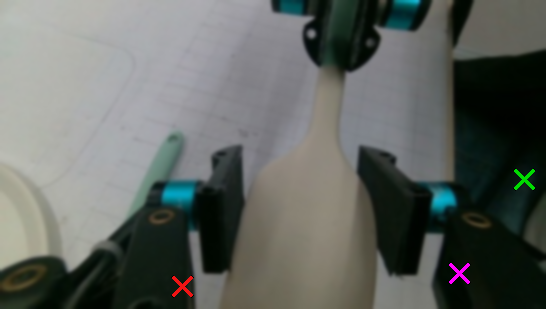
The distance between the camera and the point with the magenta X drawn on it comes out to 60 mm.
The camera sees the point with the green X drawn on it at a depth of 277 mm.
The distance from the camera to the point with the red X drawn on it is 47 mm.
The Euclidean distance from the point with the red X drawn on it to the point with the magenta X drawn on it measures 58 mm.
